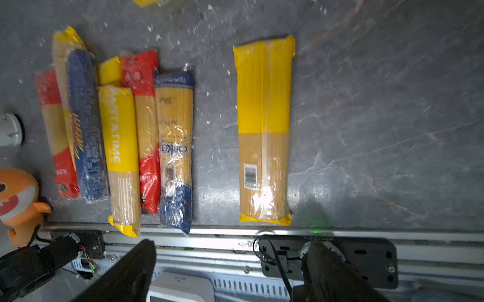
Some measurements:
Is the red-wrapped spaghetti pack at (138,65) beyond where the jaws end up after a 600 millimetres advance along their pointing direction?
no

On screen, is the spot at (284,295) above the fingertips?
no

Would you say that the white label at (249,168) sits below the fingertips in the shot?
no

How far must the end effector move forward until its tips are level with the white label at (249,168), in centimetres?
16.8

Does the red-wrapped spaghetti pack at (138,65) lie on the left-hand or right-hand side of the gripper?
left

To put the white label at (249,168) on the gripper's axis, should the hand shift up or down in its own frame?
down

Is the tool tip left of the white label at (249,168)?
yes

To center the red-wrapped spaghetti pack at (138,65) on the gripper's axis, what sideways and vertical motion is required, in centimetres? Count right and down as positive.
-16.2, -8.0

